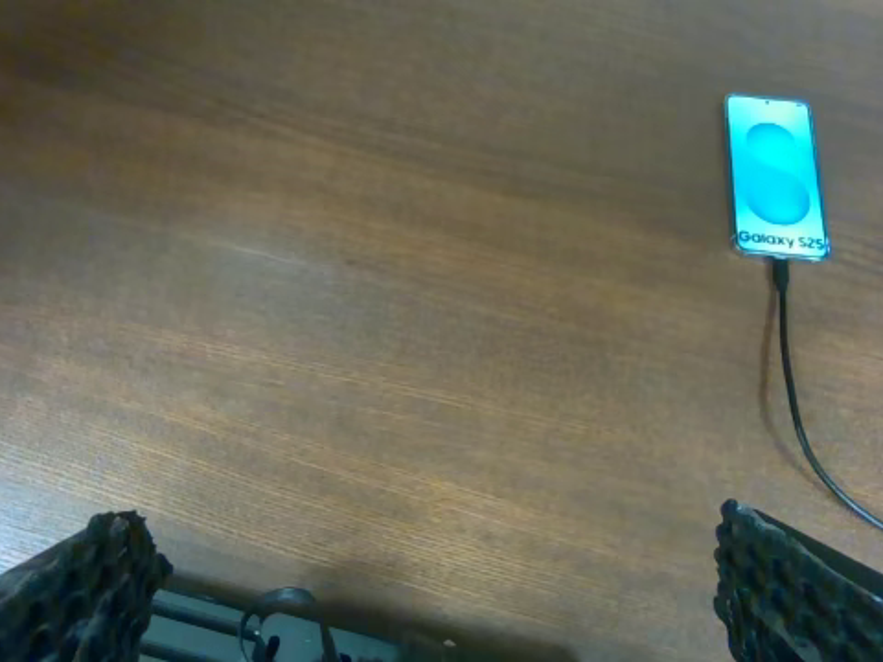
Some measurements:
> Jaw opening for the phone seen at (x=779, y=212)? In millimeters, please. Roughly is fine.
70mm.
